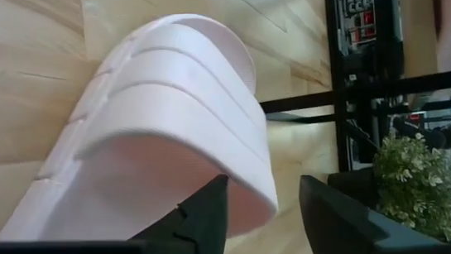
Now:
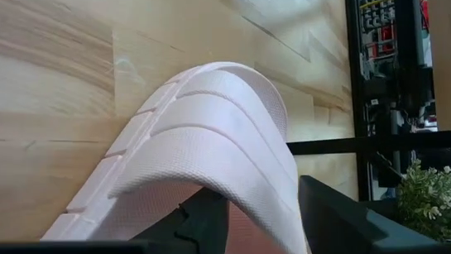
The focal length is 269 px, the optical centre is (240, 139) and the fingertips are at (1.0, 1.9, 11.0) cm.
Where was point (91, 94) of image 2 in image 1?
[60, 33]
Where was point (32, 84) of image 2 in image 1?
[0, 15]
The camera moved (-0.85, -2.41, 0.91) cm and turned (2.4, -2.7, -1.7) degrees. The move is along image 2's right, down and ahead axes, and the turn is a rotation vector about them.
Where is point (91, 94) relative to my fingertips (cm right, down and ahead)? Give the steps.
In image 1: (60, 33)
Lens distortion: small
With the camera's turn undone = (60, 33) rotated by (-2.4, 2.7, 1.7) degrees = (83, 44)
Parallax in y = 44 - 94 = -50 px
Pixels from centre = 44 - 139 = -95 px
Depth = (focal length * move down - pixels from centre * move ahead) / parallax = (269 * (-2.41) - (-95) * 0.91) / (-50) = (-648.29 - (-86.45)) / (-50) = -561.84 / (-50) = 11.2 cm
Right of the camera = (x - centre x) * depth / focal length = (91 - 240) * 11.2 / 269 = -6.2 cm
Down from the camera = (y - centre y) * depth / focal length = (94 - 139) * 11.2 / 269 = -1.9 cm
From the fingertips = (right, down, depth) - fingertips = (-6.2, -1.9, 11.2) - (1.0, 1.9, 11.0) = (-7.2, -3.8, 0.2) cm
Between the fingers? no
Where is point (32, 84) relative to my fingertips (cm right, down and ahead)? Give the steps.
In image 1: (0, 15)
Lens distortion: small
With the camera's turn undone = (0, 15) rotated by (-2.4, 2.7, 1.7) degrees = (29, 26)
Parallax in y = 26 - 84 = -58 px
Pixels from centre = 26 - 139 = -113 px
Depth = (focal length * move down - pixels from centre * move ahead) / parallax = (269 * (-2.41) - (-113) * 0.91) / (-58) = (-648.29 - (-102.83)) / (-58) = -545.46 / (-58) = 9.4 cm
Right of the camera = (x - centre x) * depth / focal length = (32 - 240) * 9.4 / 269 = -7.3 cm
Down from the camera = (y - centre y) * depth / focal length = (84 - 139) * 9.4 / 269 = -1.9 cm
From the fingertips = (right, down, depth) - fingertips = (-7.3, -1.9, 9.4) - (1.0, 1.9, 11.0) = (-8.3, -3.8, -1.6) cm
Between the fingers? no
